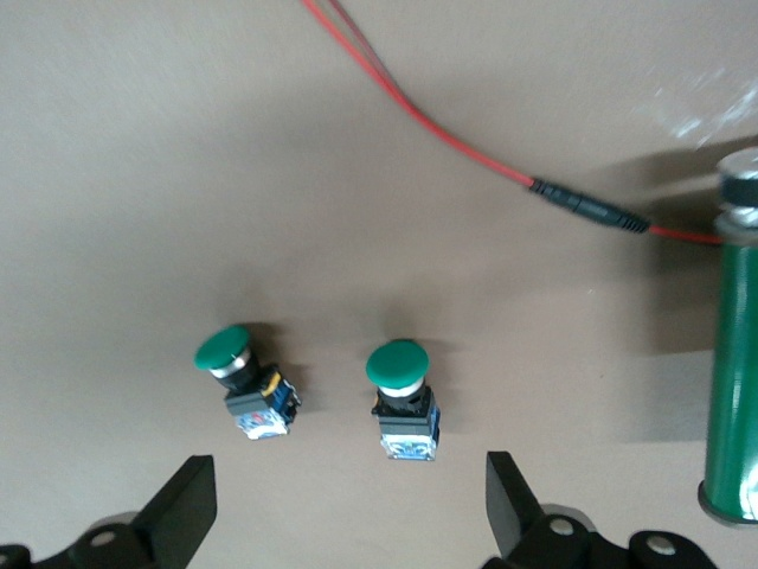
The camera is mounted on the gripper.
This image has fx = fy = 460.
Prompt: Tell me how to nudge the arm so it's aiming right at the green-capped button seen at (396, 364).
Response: The move is 0.7 inches right and 0.3 inches up.

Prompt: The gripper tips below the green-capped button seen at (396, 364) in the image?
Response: Yes.

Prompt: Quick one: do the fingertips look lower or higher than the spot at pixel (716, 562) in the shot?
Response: The fingertips are higher in the shot.

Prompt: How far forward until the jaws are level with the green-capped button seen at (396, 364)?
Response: Roughly 4.4 inches ahead of the tips.

